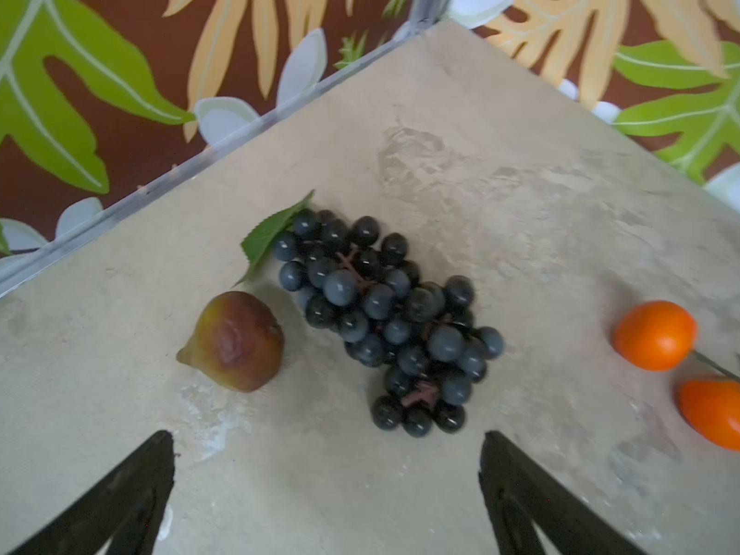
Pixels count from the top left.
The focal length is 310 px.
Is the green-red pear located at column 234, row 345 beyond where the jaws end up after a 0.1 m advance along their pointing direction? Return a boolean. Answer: False
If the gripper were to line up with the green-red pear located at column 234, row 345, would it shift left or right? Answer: Left.
